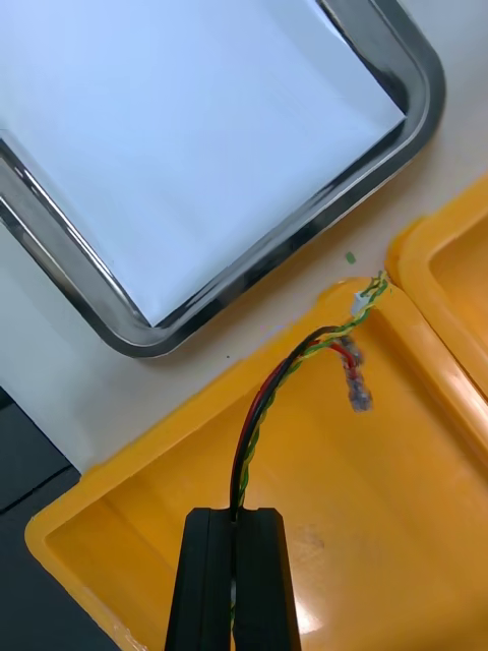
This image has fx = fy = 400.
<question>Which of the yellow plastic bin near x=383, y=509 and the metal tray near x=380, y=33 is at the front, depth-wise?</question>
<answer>The metal tray</answer>
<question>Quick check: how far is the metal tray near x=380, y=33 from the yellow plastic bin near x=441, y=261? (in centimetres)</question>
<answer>About 13.6cm</answer>
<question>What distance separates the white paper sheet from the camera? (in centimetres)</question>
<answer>About 26.3cm</answer>
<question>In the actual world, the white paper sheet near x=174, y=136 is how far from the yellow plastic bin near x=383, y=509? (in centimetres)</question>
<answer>About 30.9cm</answer>
